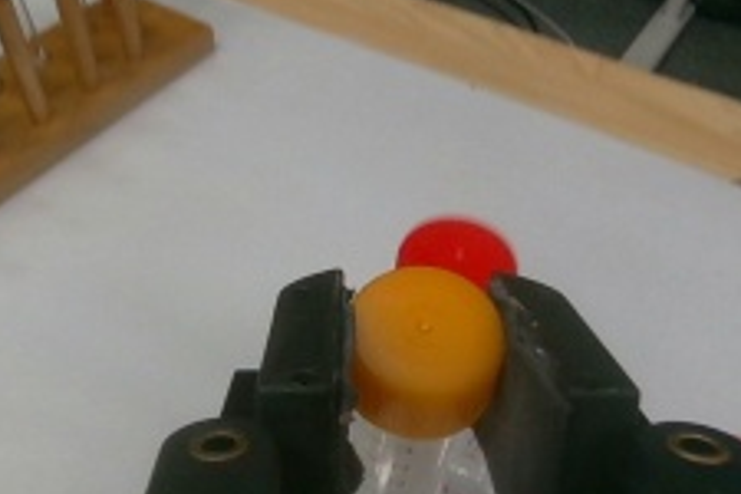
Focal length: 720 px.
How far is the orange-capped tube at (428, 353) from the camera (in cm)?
9.4
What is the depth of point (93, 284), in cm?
27.8
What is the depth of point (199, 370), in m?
0.26
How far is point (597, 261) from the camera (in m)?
0.29
